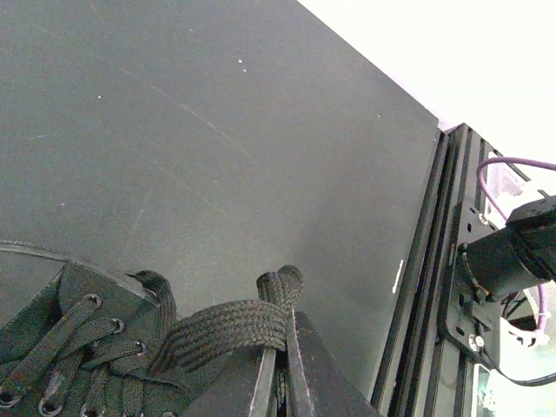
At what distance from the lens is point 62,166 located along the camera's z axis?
0.761ft

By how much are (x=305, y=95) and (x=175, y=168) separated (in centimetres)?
20.3

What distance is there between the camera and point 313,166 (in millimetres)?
350

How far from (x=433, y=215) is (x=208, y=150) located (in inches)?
11.39

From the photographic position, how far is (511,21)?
1.525ft

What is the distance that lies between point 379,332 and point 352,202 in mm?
128

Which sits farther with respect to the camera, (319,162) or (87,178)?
(319,162)

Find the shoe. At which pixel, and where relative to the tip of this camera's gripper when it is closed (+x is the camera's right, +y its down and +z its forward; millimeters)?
[61,348], offset (-94, 26, 49)

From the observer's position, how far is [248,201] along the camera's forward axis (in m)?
0.291

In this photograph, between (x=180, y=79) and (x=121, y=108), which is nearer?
(x=121, y=108)

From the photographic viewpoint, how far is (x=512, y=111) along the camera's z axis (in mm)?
540

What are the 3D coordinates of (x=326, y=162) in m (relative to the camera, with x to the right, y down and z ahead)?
(0.050, -0.051, 0.362)

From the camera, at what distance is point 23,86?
0.808ft

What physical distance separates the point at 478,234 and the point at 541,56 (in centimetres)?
28.8

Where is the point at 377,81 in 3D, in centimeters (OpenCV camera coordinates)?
(14.8, -19.5, 50.9)

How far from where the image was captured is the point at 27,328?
0.139 metres

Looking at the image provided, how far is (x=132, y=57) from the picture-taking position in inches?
12.12

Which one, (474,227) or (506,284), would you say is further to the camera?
(474,227)
